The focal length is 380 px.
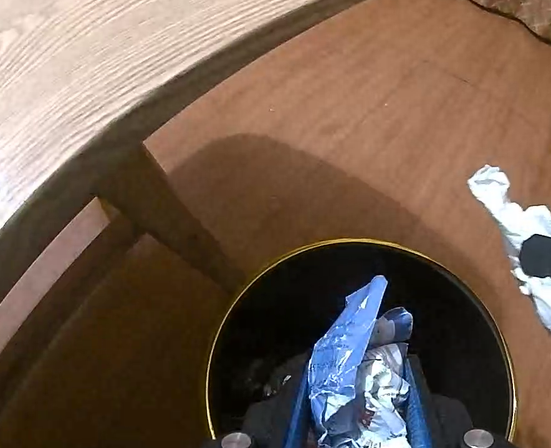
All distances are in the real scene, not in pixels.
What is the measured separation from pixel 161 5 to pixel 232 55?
2.48 inches

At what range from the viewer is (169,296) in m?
0.578

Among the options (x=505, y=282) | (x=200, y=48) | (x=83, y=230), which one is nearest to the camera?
(x=200, y=48)

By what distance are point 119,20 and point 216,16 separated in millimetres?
51

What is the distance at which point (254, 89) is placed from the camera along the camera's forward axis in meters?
0.863

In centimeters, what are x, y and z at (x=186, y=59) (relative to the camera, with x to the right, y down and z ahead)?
(-3.7, -6.4, 13.8)

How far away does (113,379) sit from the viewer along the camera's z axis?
50.3cm

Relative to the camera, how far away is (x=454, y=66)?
988 millimetres

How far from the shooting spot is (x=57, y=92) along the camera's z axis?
13.0cm

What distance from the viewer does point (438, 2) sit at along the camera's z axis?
1276mm

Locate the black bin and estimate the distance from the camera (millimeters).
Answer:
(478, 311), 281 millimeters

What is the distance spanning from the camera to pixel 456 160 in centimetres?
76.4

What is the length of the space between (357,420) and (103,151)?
0.115 meters

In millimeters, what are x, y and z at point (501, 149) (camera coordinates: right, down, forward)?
(530, -197, 798)

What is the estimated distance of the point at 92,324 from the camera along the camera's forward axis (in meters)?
0.546

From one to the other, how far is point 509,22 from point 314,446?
5.960 feet

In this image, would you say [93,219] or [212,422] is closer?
[212,422]

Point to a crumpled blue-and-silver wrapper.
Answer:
(358,432)

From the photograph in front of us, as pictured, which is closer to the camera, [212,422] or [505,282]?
[212,422]
